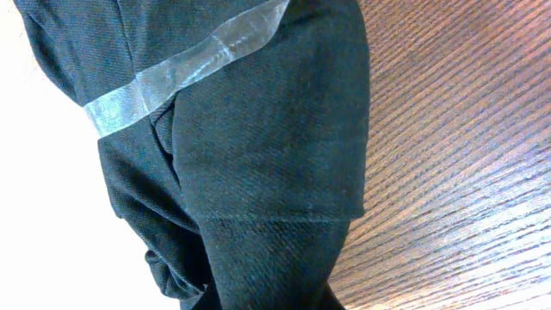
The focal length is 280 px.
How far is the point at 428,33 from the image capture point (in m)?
0.110

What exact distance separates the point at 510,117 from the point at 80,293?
0.858 ft

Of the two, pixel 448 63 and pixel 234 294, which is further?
pixel 448 63

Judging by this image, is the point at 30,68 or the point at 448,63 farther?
the point at 30,68

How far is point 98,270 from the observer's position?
183 millimetres

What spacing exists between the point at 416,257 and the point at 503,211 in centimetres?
3.8

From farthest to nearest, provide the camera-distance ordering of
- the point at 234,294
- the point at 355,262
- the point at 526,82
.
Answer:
the point at 355,262 > the point at 526,82 > the point at 234,294

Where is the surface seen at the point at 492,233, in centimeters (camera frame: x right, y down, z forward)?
(8.7, 3.2, 11.0)

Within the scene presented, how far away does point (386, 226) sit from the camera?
0.404ft

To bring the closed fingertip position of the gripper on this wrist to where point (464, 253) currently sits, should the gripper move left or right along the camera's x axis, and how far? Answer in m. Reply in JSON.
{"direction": "right", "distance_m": 0.079}

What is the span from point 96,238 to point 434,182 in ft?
0.648

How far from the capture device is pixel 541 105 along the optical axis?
3.97 inches

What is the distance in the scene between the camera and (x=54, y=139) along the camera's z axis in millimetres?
182

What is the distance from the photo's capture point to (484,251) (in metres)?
0.112

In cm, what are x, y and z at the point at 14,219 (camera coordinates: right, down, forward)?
(-19.1, 4.8, 20.4)

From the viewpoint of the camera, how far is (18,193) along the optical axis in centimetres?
20.0

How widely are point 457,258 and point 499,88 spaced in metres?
0.070

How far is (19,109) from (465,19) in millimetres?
261

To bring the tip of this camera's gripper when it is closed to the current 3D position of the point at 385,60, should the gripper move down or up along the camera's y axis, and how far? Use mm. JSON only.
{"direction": "up", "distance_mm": 74}

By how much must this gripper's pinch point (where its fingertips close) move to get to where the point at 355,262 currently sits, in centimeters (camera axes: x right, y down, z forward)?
(3.8, 1.5, 3.5)

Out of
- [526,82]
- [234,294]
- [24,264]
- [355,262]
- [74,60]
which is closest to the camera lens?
[234,294]

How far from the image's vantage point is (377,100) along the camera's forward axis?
0.390ft

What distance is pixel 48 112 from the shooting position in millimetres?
181

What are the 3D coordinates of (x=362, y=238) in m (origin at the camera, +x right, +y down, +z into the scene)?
(0.041, 0.039, 0.127)

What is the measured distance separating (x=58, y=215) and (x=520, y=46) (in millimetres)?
266

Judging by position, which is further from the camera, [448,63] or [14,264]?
[14,264]

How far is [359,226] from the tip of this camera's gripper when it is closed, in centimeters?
5.1
